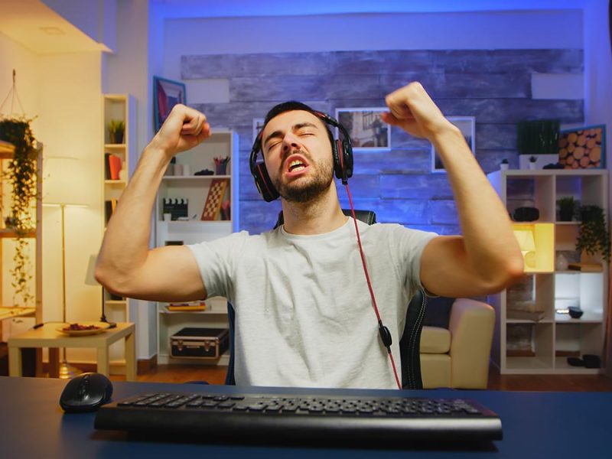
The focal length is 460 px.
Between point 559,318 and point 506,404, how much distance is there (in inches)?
149

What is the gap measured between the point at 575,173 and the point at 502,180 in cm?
60

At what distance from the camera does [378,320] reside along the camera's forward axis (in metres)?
1.12

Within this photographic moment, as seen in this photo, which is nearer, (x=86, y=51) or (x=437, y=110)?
(x=437, y=110)

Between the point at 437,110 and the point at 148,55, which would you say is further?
the point at 148,55

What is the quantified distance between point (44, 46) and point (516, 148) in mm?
4241

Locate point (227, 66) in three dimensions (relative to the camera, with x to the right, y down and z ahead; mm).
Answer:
(-756, -1574, 4449)

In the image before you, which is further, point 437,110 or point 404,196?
point 404,196

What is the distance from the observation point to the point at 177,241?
4.19 m

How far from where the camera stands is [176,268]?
1.16 meters

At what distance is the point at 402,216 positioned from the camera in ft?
14.2

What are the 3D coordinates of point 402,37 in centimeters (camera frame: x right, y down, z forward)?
(91, -181, 436)

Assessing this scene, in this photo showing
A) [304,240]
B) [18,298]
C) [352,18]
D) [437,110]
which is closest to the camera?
[437,110]

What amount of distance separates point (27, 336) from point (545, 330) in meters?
4.00

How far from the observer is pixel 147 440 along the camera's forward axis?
0.55 meters

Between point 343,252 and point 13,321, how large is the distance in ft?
11.4

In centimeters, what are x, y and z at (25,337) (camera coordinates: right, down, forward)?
(-166, 64, 274)

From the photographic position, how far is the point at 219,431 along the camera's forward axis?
1.75ft

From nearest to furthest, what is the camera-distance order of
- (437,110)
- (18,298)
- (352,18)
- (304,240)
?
(437,110), (304,240), (18,298), (352,18)

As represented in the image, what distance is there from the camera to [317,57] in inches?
173

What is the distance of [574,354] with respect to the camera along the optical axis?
421cm

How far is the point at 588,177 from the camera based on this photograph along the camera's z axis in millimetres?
4047

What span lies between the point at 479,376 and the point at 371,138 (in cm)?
227
